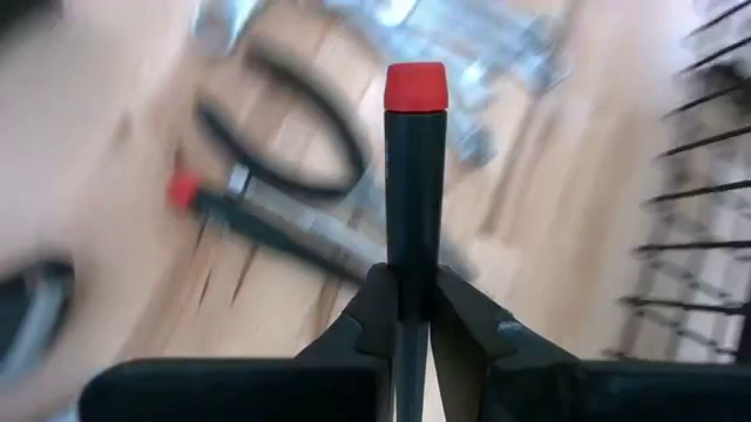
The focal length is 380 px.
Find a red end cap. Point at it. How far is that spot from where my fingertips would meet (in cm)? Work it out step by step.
Where the fingertips would meet: at (413, 277), depth ≈ 10.9 cm
Red end cap: at (185, 183), depth ≈ 15.9 cm
Ahead = object depth - fingertip depth = 15.9 - 10.9 = 5.0 cm
Right of the fingertips ≈ -9.1 cm
Down from the fingertips ≈ -3.1 cm
Straight-line distance = sqrt(ahead^2 + right^2 + down^2) = sqrt(5.0^2 + (-9.1)^2 + (-3.1)^2) = 10.8 cm
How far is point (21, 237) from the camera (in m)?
0.142
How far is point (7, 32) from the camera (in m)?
0.142
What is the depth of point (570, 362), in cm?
4.0
